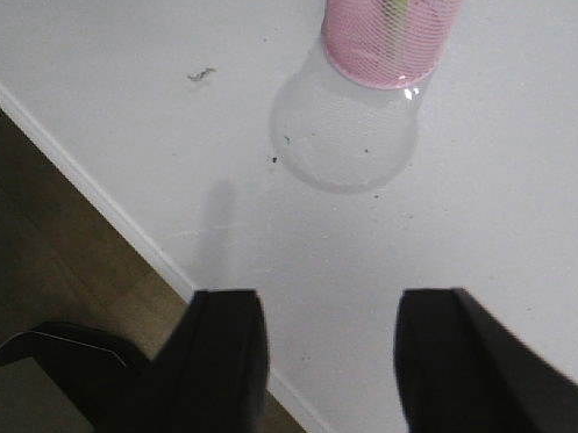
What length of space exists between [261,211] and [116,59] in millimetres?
139

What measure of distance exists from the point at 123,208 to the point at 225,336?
0.25 m

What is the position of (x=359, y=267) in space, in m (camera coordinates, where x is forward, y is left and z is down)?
(0.325, -0.040, 0.029)

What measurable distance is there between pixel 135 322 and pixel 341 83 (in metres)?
0.81

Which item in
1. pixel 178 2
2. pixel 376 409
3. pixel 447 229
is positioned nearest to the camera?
pixel 376 409

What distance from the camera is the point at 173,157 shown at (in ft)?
1.14

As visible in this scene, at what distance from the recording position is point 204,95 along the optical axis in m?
0.36

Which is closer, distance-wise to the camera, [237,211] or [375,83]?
[237,211]

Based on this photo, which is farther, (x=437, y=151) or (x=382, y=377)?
(x=437, y=151)

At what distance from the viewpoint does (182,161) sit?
1.133 ft

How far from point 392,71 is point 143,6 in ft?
0.56

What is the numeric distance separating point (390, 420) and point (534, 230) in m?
0.14

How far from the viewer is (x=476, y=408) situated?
0.274 ft

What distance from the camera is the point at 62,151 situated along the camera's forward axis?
348 millimetres

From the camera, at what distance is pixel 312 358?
12.19 inches

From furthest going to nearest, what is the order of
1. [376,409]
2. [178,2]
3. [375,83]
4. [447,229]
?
[178,2]
[375,83]
[447,229]
[376,409]

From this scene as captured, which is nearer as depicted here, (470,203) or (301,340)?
(301,340)

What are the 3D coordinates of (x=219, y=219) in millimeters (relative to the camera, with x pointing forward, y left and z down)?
(334, 40, 2)

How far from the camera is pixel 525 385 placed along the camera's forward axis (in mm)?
81

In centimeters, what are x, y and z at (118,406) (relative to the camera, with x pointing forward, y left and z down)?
(8.6, 2.4, 2.7)

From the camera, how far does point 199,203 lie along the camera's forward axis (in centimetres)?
33.7

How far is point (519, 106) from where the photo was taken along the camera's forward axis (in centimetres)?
35.9

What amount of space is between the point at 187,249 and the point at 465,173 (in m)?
0.17
